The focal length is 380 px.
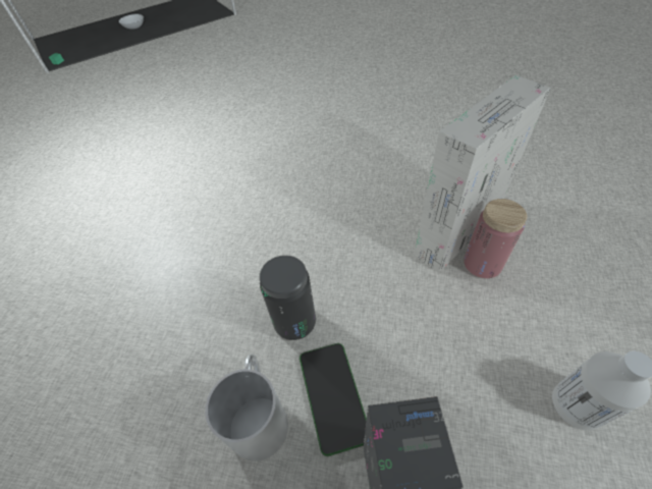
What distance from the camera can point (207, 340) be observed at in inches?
24.84

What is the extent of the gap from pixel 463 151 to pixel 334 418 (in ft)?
1.317

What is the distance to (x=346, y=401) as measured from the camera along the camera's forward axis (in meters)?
0.550

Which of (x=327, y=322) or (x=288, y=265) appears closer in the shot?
(x=288, y=265)

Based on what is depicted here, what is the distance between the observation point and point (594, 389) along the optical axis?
0.453 metres

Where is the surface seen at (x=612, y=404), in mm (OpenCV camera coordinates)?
(332, 186, 443)

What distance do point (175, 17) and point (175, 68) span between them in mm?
411

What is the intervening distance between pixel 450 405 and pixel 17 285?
0.794 metres

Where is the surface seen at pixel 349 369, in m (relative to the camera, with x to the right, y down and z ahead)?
(0.036, 0.189, 0.580)

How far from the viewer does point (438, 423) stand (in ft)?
1.147

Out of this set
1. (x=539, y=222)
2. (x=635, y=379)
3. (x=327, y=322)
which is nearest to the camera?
(x=635, y=379)

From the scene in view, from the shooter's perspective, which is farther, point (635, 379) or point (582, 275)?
point (582, 275)

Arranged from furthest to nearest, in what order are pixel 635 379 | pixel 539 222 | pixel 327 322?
pixel 539 222 > pixel 327 322 > pixel 635 379

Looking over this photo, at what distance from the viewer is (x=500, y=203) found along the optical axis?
598mm

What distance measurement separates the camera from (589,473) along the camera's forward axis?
0.487 m

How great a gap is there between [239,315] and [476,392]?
1.282 feet

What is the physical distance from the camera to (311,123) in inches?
39.36

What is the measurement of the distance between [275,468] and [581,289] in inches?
22.25

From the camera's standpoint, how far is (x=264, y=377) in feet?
1.554

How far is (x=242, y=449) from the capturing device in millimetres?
460

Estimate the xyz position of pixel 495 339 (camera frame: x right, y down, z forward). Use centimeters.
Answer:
(26.8, 15.0, 60.5)

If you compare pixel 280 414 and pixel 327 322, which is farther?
pixel 327 322

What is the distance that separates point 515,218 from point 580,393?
248 mm
